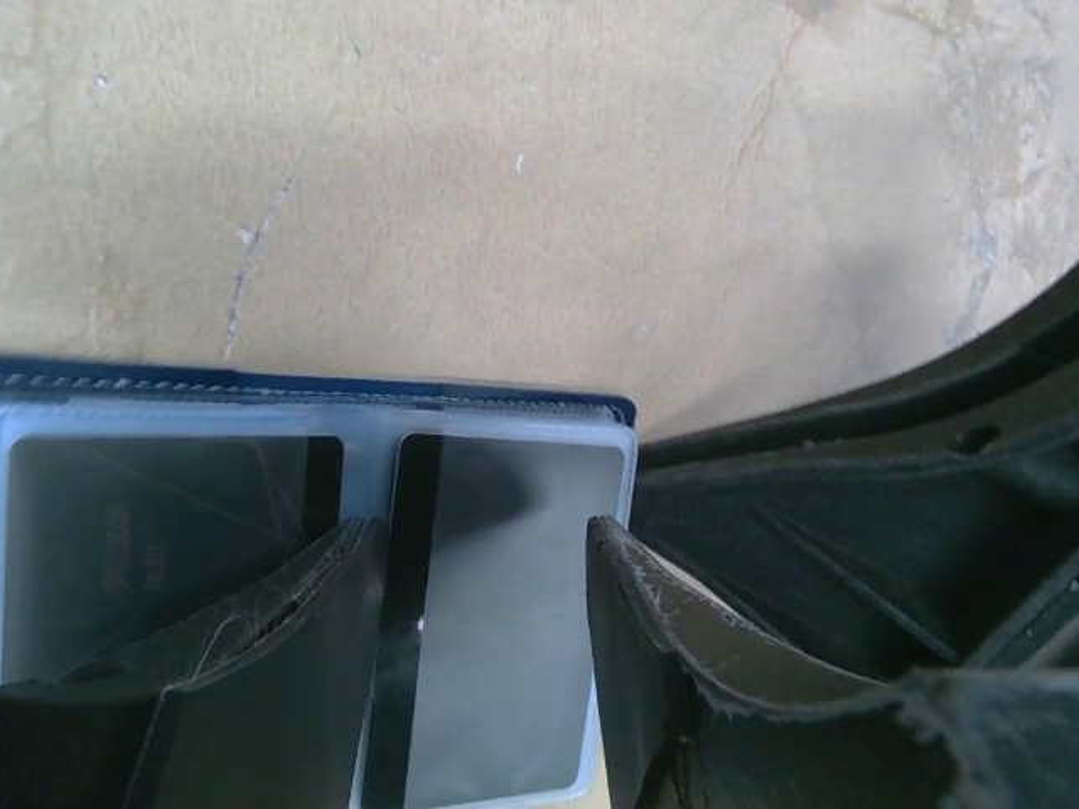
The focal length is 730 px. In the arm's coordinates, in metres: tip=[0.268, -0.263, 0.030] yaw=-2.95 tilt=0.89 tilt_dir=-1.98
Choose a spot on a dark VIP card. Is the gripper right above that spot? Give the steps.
Dark VIP card: pixel (150, 521)
Where the gripper would land: (464, 524)
Error right in the picture ~ -0.060 m
Error up in the picture ~ 0.011 m
Picture right, in the arm's axes = (cos(yaw), sin(yaw)) = (cos(-2.95), sin(-2.95)) = (-0.982, -0.190)
Picture up, in the arm's axes = (-sin(yaw), cos(yaw)) = (0.190, -0.982)
Move = error right * picture right + error up * picture up = -0.060 * (-0.982, -0.190) + 0.011 * (0.190, -0.982) = (0.061, 0.001) m
Target = tip + move = (0.268, -0.263) + (0.061, 0.001) = (0.329, -0.262) m
Distance to move = sqrt(0.061**2 + 0.001**2) = 0.061 m
Lined up (within 0.02 m)? 0.061 >= 0.02, so no
